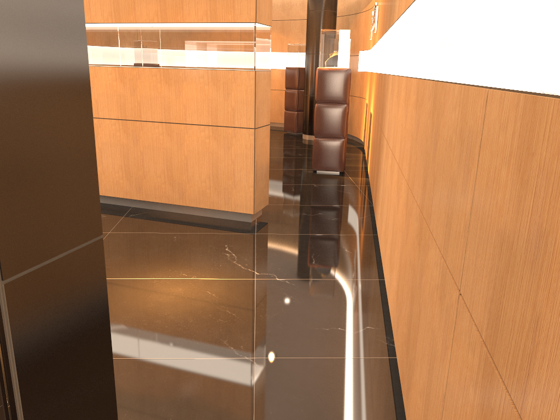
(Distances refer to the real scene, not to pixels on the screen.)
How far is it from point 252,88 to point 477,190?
3.49 metres

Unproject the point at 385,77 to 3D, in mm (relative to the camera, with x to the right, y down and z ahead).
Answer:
(992, -1245, 4571)

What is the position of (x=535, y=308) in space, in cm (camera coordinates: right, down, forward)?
(41, 16, 77)

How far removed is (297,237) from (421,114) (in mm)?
2460

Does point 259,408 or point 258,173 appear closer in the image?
point 259,408

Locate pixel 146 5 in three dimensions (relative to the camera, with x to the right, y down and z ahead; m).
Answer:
(-1.24, -1.90, 4.52)

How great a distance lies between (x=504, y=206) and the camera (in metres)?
0.95

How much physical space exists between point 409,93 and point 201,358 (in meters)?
1.79

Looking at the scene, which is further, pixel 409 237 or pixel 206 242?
pixel 206 242

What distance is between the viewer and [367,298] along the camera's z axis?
129 inches

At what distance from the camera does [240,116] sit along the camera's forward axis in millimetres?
4500

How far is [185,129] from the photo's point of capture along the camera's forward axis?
4719 mm

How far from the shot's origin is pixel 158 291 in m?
3.30

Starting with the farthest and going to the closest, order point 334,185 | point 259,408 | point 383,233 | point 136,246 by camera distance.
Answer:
1. point 334,185
2. point 136,246
3. point 383,233
4. point 259,408

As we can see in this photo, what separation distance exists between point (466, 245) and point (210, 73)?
3713 mm

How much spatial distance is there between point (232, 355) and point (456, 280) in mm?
1592

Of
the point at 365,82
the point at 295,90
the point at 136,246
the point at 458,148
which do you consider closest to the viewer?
the point at 458,148

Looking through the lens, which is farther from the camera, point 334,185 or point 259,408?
point 334,185

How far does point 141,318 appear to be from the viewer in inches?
116

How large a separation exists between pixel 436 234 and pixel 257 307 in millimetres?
1730

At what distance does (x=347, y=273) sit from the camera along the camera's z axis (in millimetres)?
3674

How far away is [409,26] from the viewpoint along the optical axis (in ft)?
9.39

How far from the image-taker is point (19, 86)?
1225mm
